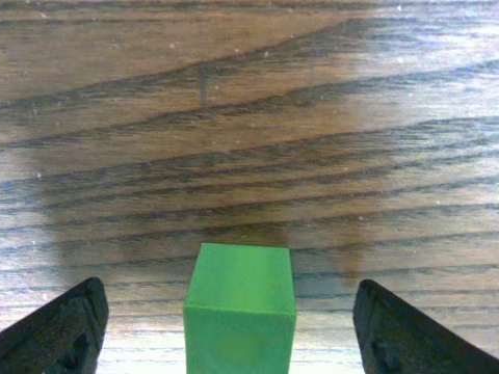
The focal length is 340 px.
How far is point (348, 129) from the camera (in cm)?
8.4
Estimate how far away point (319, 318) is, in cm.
10.9
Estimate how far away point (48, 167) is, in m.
0.095
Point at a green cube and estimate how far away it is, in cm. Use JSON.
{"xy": [240, 296], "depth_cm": 7.9}
